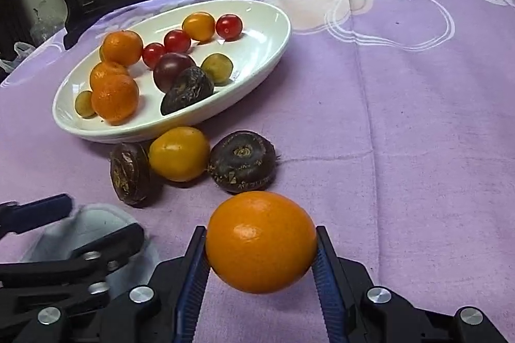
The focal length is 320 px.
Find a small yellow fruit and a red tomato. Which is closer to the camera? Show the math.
Small yellow fruit: at (177, 155), depth ≈ 19.3 cm
Red tomato: at (229, 25), depth ≈ 32.6 cm
Compare the depths: 19.3 < 32.6
Closer to the camera: small yellow fruit
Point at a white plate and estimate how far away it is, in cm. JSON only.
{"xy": [255, 53], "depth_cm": 30.6}
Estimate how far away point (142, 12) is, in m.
0.497
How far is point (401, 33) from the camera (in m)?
0.284
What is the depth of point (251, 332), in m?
0.138
